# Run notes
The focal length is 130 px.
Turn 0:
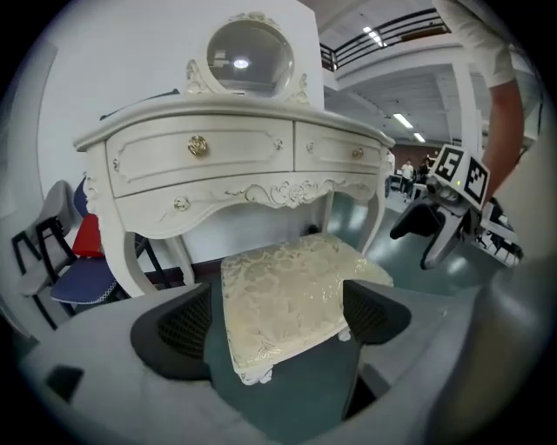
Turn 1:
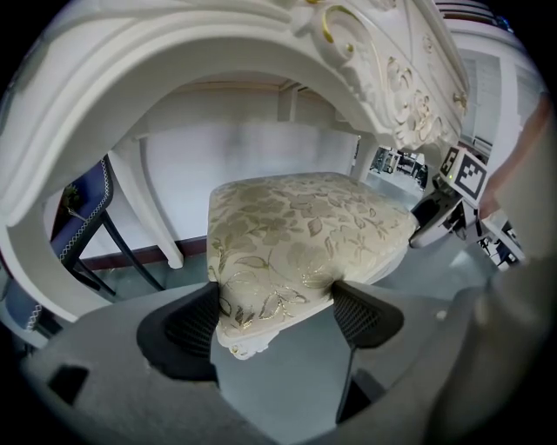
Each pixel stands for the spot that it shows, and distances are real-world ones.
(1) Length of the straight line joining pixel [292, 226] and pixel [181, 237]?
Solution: 0.620 metres
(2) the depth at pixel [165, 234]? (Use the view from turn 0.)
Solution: 0.208 metres
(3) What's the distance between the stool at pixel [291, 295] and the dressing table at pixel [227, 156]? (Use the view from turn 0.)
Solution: 0.278 metres
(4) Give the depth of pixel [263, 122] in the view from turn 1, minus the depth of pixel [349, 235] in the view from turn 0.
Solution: -0.929 metres
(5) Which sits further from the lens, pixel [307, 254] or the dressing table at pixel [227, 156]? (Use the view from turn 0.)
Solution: pixel [307, 254]
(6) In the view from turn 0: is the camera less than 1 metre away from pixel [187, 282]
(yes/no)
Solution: yes
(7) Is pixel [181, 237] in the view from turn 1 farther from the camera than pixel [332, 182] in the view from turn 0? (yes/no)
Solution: yes
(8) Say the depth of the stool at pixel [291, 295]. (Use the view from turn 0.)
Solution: 0.204 metres
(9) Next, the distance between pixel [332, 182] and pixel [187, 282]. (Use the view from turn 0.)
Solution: 0.891 metres
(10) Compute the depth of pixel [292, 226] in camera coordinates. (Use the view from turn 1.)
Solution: 0.108 metres
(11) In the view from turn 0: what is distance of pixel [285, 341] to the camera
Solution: 0.140 metres
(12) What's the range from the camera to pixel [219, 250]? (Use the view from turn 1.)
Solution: 0.095 metres
